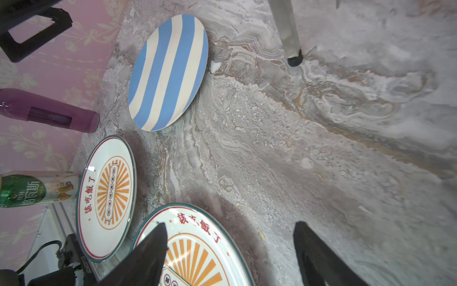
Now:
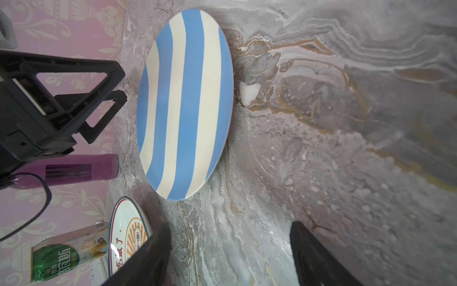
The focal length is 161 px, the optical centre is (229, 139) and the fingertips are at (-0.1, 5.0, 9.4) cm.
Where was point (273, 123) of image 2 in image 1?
[225, 81]
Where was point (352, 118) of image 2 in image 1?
[255, 78]
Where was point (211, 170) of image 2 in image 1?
[186, 107]
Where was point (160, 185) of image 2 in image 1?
[146, 123]
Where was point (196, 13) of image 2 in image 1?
[191, 18]
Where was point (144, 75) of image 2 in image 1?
[143, 51]
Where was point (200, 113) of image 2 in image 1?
[184, 76]
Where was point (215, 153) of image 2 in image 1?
[191, 97]
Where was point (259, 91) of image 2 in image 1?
[220, 66]
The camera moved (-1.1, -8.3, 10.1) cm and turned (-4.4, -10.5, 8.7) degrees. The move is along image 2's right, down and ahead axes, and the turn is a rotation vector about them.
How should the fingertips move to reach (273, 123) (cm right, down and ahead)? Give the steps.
Match in image 1: (225, 81)
Lens distortion: small, but non-square pixels can throw off triangulation
Depth ≈ 11.6 cm
Right of the camera = (x - centre x) × depth / focal length = (273 - 229) × 11.6 / 161 = 3.2 cm
Down from the camera = (y - centre y) × depth / focal length = (123 - 139) × 11.6 / 161 = -1.2 cm
Offset = (right, down, depth) - fingertips = (3.2, -1.2, 11.6) - (-0.1, 5.0, 9.4) = (3.3, -6.2, 2.2) cm
If I closed now, would that point be between the fingertips? no
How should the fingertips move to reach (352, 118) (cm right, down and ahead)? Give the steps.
Match in image 1: (255, 78)
Lens distortion: small
Without the rotation = (255, 78) rotated by (4.4, 10.5, -8.7) degrees = (276, 54)
Shift in x = 276 - 352 = -76 px
Pixels from centre = 276 - 229 = 47 px
Depth = (focal length × move right - pixels from centre × move ahead) / shift = (161 × (-1.1) - 47 × 10.1) / (-76) = (-177.1 - 474.7) / (-76) = -651.8 / (-76) = 8.6 cm
Right of the camera = (x - centre x) × depth / focal length = (352 - 229) × 8.6 / 161 = 6.6 cm
Down from the camera = (y - centre y) × depth / focal length = (118 - 139) × 8.6 / 161 = -1.1 cm
Offset = (right, down, depth) - fingertips = (6.6, -1.1, 8.6) - (-0.1, 5.0, 9.4) = (6.7, -6.1, -0.8) cm
If I closed now, would that point be between the fingertips? no
